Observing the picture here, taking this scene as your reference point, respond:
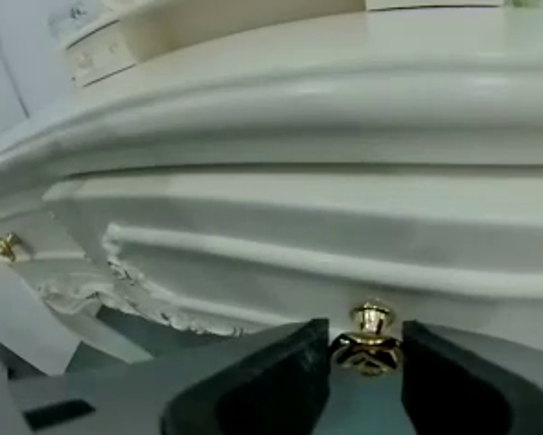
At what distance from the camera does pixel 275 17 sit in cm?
37.9

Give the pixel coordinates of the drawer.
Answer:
(508, 286)

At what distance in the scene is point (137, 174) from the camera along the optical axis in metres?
0.14

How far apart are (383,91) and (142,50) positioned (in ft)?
1.66

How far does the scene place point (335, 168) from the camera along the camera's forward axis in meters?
0.09

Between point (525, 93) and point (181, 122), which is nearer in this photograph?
point (525, 93)

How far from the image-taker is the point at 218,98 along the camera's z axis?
0.09 metres

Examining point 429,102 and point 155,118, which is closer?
point 429,102

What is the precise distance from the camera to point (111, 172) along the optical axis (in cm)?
15.0

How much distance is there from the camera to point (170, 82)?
0.11 metres

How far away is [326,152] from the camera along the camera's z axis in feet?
0.30

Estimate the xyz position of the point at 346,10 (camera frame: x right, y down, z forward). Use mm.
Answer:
(91, -303, 328)

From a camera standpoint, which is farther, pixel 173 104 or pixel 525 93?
pixel 173 104

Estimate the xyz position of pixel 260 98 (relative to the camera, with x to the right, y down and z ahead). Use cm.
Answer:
(-0.4, -3.4, 7.8)

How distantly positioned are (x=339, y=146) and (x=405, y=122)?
0.094 feet

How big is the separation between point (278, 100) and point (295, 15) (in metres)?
0.40

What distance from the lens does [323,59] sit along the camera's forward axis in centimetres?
6.9

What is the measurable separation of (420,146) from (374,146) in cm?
1.5
